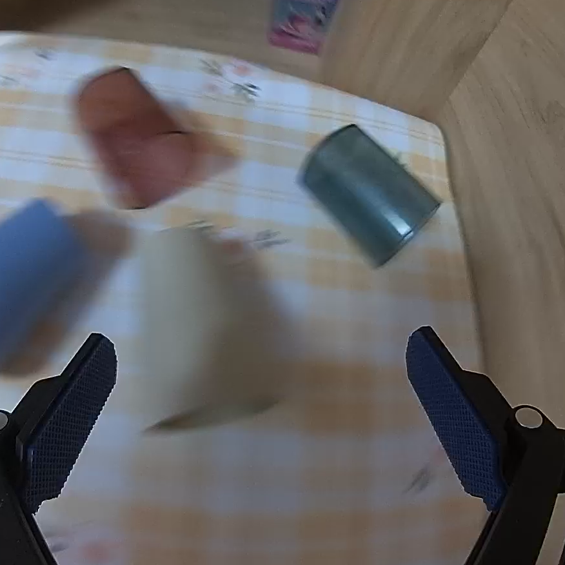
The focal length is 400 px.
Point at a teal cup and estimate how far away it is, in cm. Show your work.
Location: (367, 192)
Endpoints: (320, 141), (412, 239)
Size in pixels = √((412 − 320)² + (239 − 141)²) = 134 px
True size ≈ 9.6 cm
Distance from the camera = focal length × true size / size in pixels = 400 × 9.6 / 134 = 28.7 cm
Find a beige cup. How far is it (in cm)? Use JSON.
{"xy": [193, 321], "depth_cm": 19.1}
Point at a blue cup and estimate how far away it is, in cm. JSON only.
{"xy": [6, 282], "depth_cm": 18.2}
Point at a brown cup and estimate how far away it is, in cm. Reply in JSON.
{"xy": [135, 140], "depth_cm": 24.1}
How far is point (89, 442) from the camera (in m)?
0.201
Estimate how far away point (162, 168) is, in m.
0.263
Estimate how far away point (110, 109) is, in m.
0.252
